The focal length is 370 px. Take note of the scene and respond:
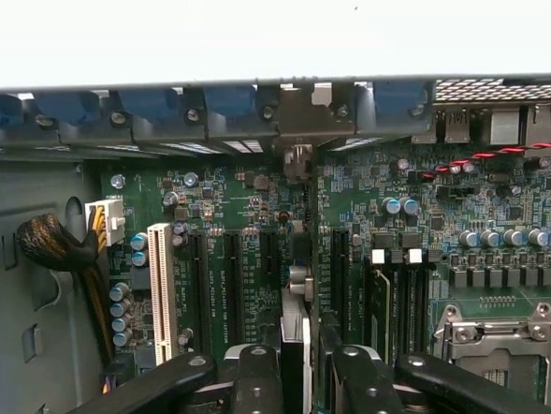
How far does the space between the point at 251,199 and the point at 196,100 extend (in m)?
0.117

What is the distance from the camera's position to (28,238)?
144 millimetres

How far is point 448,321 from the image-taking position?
21.8cm

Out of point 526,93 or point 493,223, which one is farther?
point 493,223

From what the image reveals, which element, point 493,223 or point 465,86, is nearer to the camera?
point 465,86

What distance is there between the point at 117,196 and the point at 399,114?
16.8 centimetres

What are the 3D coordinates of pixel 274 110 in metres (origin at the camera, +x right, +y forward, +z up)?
(0.000, 0.100, 0.026)

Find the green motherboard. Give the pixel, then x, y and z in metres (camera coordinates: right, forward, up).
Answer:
[222, 199], at (-0.031, 0.212, 0.004)

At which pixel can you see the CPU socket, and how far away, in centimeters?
(493, 331), 21.6 centimeters

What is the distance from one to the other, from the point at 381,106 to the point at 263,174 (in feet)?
0.399

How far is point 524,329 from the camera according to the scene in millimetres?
218

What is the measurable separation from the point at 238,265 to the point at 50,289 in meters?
0.093

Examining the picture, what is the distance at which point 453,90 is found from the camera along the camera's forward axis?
0.148 m

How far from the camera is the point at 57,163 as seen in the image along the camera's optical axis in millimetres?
180

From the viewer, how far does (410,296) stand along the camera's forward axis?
0.214 meters

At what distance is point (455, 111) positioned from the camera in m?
0.188

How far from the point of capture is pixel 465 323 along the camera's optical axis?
215 millimetres

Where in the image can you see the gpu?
[295,327]

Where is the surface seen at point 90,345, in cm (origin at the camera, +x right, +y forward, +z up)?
(-10.5, 20.8, -7.9)

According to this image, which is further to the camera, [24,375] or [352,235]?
[352,235]
